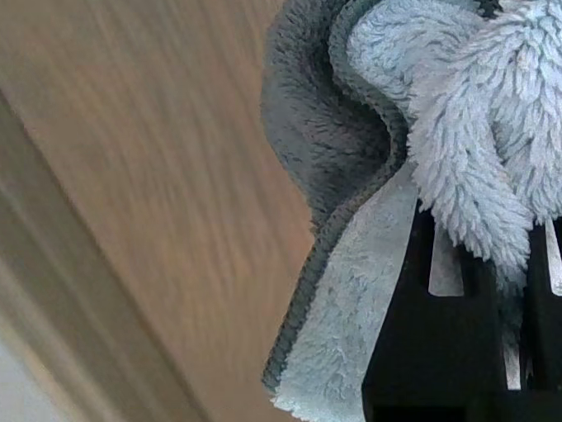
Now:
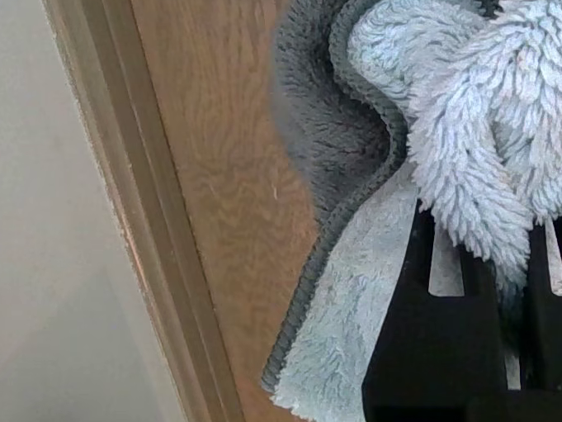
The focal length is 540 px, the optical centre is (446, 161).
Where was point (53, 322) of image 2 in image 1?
out of view
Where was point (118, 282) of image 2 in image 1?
out of view
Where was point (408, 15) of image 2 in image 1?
moved
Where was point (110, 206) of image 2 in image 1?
out of view
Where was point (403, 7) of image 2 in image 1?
moved
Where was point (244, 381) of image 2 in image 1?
out of view
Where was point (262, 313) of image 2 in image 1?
out of view
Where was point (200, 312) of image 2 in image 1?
out of view
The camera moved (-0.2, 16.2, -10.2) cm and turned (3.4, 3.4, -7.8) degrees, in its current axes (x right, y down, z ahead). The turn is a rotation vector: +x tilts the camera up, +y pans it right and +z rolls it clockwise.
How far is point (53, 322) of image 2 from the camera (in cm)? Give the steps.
Same point in image 1: out of view, so can't triangulate
Depth by eye ≈ 37.1 cm
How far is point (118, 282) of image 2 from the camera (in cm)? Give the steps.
Same point in image 1: out of view, so can't triangulate
Depth by eye ≈ 43.9 cm
